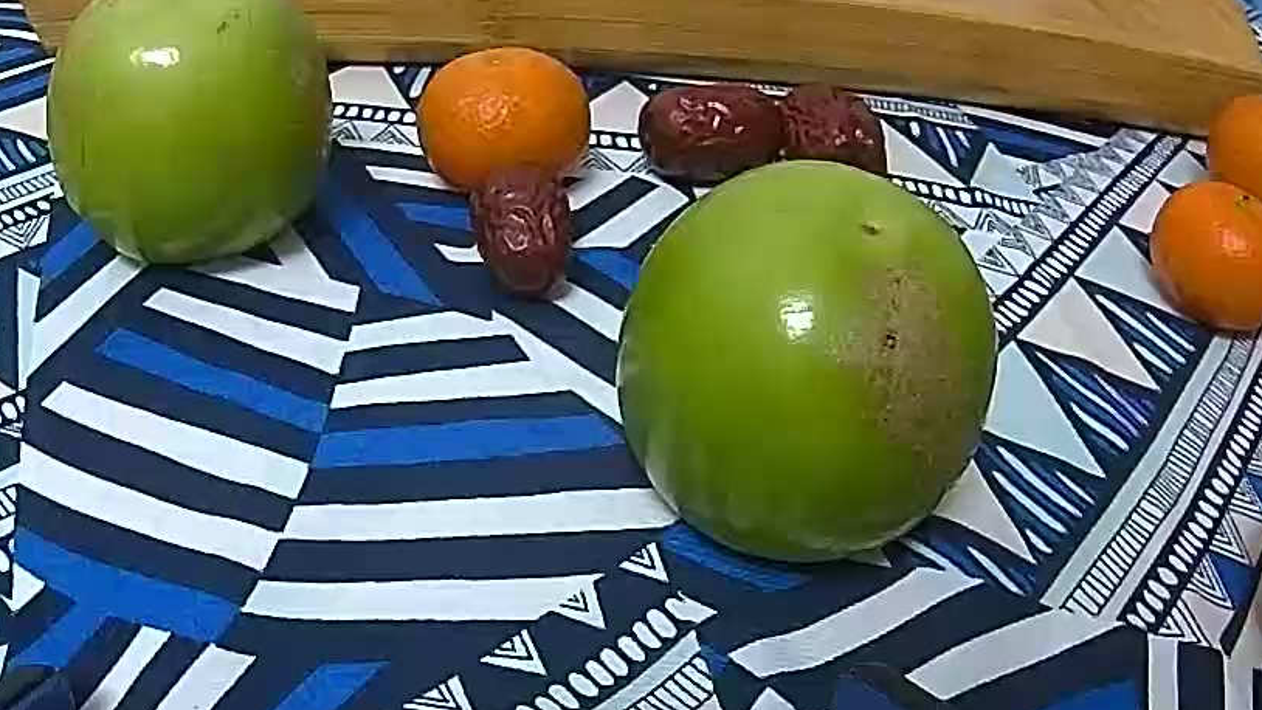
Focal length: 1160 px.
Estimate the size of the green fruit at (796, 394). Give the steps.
Physical span ≈ 5.6 cm
Edge pixels: (757, 553), (854, 168)
Span in pixels = √((854 − 757)² + (553 − 168)²) = 397 px
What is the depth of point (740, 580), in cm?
17.1
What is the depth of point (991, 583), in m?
0.17
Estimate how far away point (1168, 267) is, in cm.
21.7
